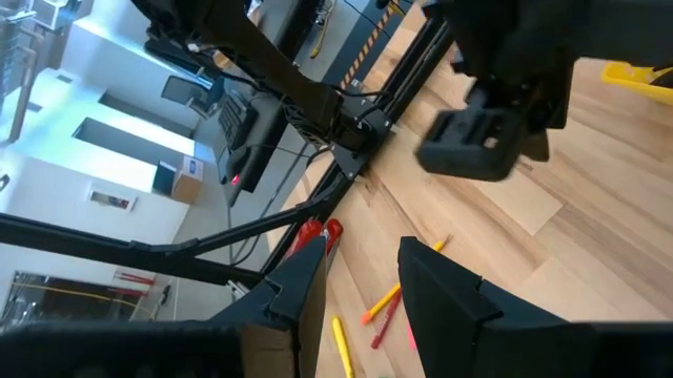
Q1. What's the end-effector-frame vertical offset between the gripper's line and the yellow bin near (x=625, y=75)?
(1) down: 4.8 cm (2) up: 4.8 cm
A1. 2

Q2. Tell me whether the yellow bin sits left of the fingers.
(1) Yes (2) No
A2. 2

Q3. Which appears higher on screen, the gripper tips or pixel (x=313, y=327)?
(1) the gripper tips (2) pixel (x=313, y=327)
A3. 1

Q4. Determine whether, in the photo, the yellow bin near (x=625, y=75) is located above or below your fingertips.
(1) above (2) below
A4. 1

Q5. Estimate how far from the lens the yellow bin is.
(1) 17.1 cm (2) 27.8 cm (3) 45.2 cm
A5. 2

